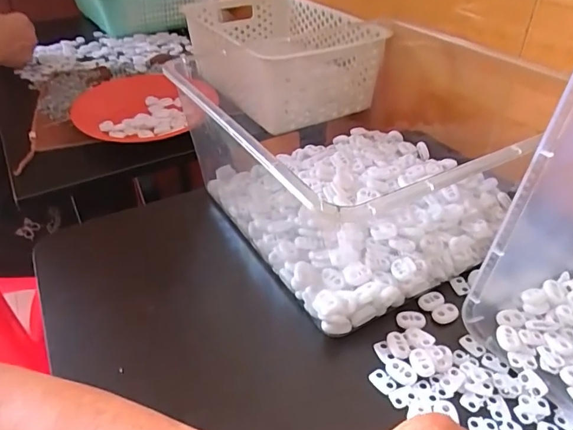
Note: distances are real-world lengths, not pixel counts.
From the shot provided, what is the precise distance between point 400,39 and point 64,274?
502 mm

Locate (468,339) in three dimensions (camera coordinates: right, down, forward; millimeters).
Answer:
(139, 95, 357)

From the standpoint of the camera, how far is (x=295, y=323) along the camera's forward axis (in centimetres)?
39.1

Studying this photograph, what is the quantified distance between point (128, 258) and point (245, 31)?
0.523m

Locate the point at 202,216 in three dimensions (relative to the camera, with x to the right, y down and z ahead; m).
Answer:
(-0.088, 0.002, 0.477)

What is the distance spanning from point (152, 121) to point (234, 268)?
280 millimetres

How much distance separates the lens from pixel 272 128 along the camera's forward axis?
2.097ft

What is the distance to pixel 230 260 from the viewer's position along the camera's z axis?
0.437 m

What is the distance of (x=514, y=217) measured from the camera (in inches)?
12.65

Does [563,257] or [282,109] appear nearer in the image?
[563,257]

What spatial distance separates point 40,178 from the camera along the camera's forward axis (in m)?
0.528

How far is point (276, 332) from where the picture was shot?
0.393 m

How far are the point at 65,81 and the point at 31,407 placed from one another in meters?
0.611

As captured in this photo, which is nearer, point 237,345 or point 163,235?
point 237,345

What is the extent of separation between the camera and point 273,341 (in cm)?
39.0

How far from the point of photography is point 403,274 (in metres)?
0.372

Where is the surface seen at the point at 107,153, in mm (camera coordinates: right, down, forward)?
(-221, -75, 562)

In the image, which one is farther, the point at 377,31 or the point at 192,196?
the point at 377,31

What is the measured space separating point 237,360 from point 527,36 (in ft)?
1.421

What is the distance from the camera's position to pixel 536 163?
0.979ft

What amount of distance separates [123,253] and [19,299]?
0.986 m

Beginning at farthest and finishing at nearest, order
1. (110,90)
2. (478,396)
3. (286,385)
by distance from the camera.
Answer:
(110,90) > (286,385) > (478,396)

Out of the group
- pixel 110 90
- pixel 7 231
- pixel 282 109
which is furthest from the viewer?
pixel 7 231
